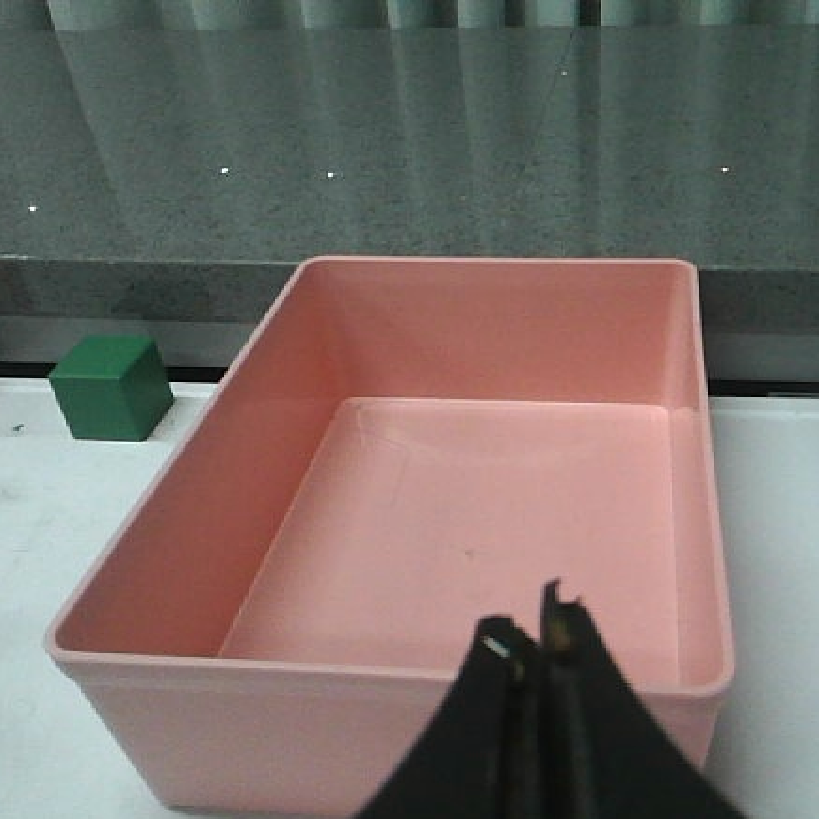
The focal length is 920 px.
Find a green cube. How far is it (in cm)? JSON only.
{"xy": [108, 385], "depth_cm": 57.3}
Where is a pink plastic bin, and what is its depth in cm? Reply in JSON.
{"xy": [435, 437], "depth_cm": 58.0}
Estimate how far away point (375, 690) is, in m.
0.316
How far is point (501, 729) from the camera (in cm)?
8.6
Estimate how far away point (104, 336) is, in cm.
64.7
